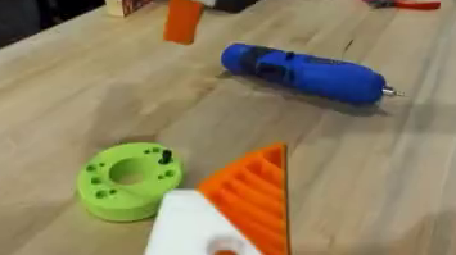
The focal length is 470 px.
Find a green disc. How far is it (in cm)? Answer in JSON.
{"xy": [125, 180], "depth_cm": 42.0}
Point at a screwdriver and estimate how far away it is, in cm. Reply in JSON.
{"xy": [339, 81], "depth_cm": 52.7}
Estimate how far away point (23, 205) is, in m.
0.393
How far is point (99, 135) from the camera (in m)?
0.482
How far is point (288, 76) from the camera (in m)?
0.554
